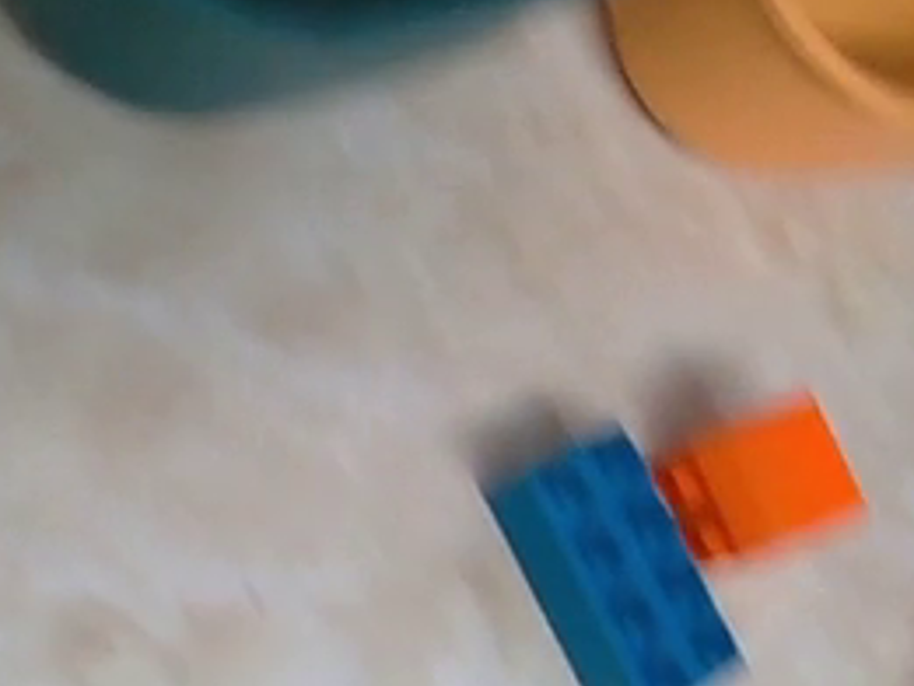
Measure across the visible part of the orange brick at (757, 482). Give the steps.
True span ≈ 3.4 cm
Endpoints: (730, 418), (787, 550)
Span in the image = √((787 − 730)² + (550 − 418)²) = 144 px
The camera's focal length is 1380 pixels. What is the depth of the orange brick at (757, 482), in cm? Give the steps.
Distance from the camera = focal length × true span / span in the image = 1380 × 3.4 / 144 = 32.6 cm
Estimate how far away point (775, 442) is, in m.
0.328
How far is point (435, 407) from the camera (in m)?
0.325
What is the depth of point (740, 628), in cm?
34.5
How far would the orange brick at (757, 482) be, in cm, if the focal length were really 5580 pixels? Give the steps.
Distance from the camera = focal length × true span / span in the image = 5580 × 3.4 / 144 = 131.8 cm
